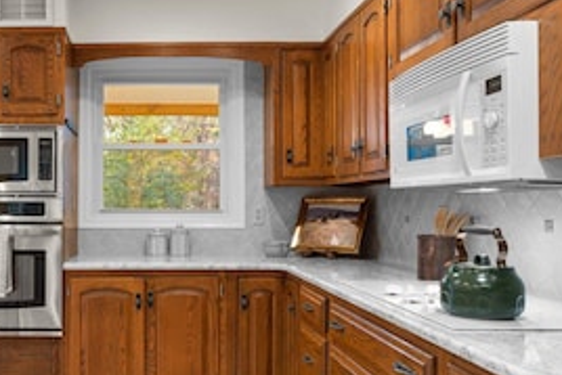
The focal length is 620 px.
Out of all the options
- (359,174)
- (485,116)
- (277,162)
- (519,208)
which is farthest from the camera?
(277,162)

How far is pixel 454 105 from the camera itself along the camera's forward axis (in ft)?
6.55

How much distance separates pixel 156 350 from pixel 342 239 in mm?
1183

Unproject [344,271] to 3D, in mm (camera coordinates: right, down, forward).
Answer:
(278, 400, 3047)

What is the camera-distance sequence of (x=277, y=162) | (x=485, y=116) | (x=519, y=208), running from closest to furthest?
(x=485, y=116)
(x=519, y=208)
(x=277, y=162)

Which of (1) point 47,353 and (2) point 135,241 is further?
(2) point 135,241

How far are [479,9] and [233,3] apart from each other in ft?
6.53

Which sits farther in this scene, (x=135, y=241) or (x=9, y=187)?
(x=135, y=241)

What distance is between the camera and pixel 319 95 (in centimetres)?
366

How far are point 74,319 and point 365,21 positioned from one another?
6.69ft

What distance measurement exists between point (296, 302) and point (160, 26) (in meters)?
1.80

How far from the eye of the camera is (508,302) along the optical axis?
1704 mm

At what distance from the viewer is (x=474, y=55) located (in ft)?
6.28

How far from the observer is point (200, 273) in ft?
10.6

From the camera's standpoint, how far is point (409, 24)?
2.47 m

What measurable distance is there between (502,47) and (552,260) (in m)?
0.81

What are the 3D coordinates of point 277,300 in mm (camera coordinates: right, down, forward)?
(-36, 596, 3302)

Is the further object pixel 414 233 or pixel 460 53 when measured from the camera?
pixel 414 233

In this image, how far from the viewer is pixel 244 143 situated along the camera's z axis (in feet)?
12.8

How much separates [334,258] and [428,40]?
1605 mm

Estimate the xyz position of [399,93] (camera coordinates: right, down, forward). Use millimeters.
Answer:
(408, -342, 2419)

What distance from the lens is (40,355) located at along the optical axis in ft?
10.1

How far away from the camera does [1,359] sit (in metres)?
3.02
